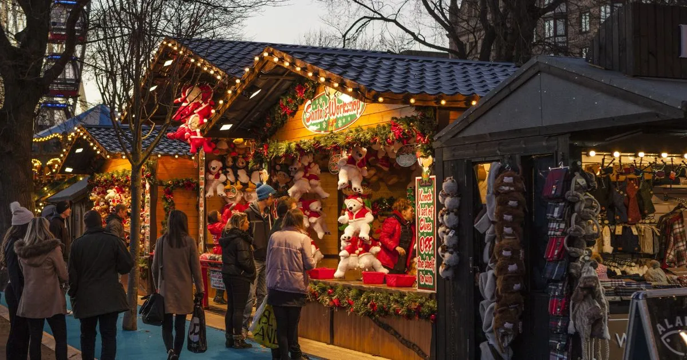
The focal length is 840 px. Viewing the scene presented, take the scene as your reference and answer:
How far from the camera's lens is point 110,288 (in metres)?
8.21

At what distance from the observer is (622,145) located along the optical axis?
718 cm

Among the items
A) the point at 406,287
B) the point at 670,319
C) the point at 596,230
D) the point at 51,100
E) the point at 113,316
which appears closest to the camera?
the point at 670,319

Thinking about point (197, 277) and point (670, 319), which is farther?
point (197, 277)

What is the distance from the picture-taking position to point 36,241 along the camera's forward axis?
851 centimetres

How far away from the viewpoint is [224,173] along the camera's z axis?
15.8 m

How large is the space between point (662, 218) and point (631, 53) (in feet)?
10.4

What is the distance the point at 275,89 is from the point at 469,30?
15640mm

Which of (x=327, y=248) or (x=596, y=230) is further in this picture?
(x=327, y=248)

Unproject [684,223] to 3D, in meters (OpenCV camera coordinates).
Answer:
(3.97, 0.50, 9.76)

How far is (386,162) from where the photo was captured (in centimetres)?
1173

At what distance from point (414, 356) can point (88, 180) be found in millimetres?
16122

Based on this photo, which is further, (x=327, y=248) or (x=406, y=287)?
(x=327, y=248)

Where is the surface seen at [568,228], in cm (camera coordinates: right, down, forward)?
(180, 39, 671)

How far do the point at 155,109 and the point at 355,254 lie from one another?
386 centimetres

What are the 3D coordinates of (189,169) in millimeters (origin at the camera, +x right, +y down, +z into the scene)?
(-3427, -223, 18703)

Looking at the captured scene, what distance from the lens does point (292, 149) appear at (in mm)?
12172

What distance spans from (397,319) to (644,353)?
14.8ft

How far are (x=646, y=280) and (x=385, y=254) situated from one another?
3.63 m

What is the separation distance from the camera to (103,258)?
820 centimetres

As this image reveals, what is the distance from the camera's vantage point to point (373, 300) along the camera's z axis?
10.0m

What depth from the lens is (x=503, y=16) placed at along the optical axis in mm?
25094

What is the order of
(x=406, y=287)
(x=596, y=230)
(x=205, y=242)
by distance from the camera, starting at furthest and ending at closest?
(x=205, y=242), (x=406, y=287), (x=596, y=230)
